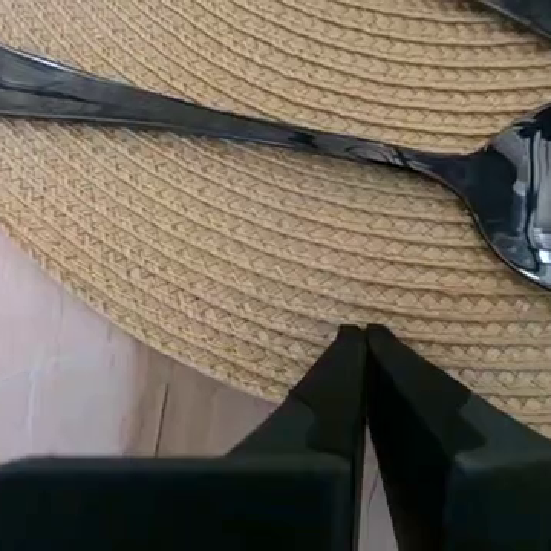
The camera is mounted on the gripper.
The horizontal and vertical correction to target the dark metal spoon at (490, 179) is three centimetres to the right and four centimetres up.
